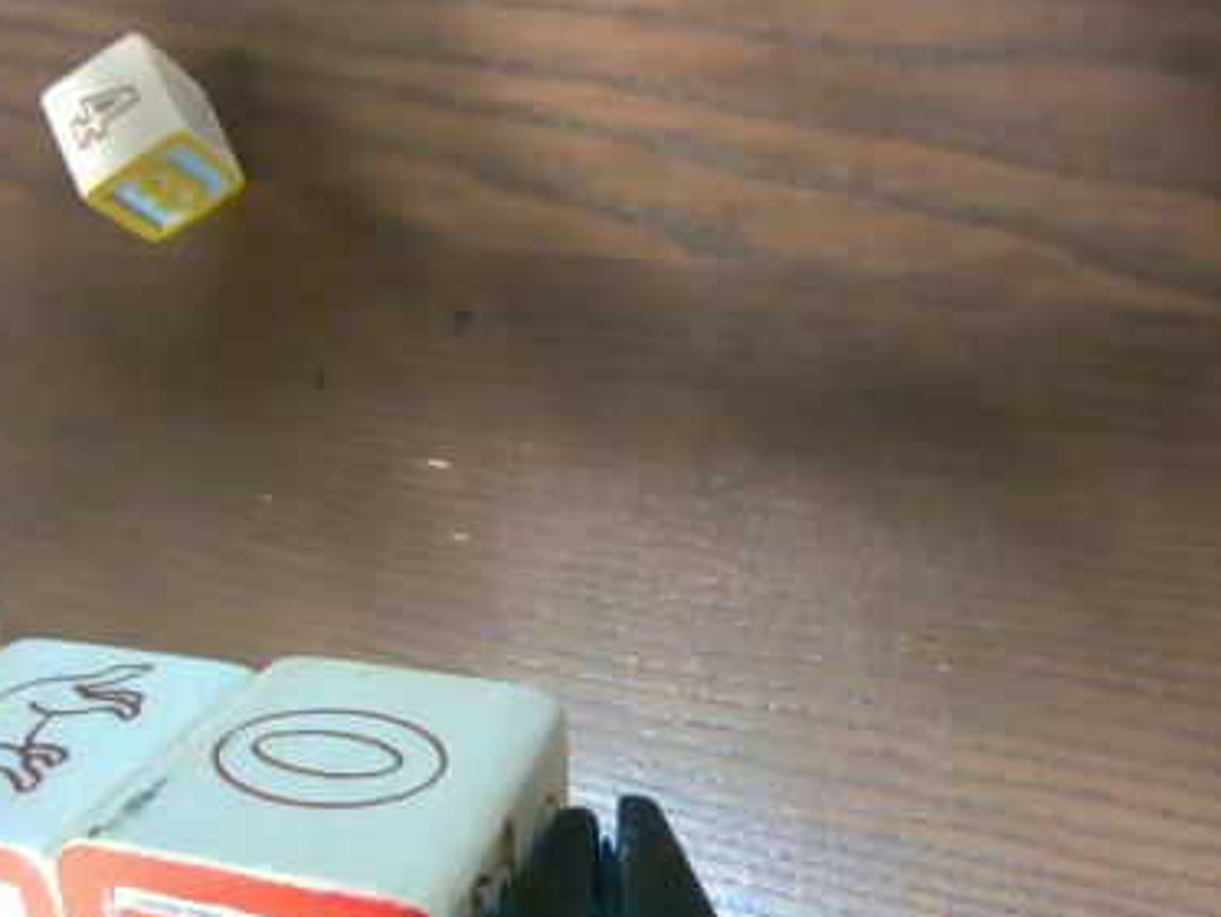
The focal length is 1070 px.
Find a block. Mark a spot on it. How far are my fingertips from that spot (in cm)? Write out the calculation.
Where the fingertips would meet: pixel (574, 893), depth ~ 9.5 cm
Block: pixel (132, 116), depth ~ 24.1 cm
Forward = object depth - fingertip depth = 24.1 - 9.5 = 14.6 cm
Right of the fingertips ~ -10.1 cm
Down from the fingertips ~ -12.3 cm
Distance = sqrt(forward**2 + right**2 + down**2) = sqrt(14.6**2 + (-10.1)**2 + (-12.3)**2) = 21.6 cm
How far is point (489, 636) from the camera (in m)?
0.235
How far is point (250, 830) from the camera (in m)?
0.077
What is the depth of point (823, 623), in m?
0.218
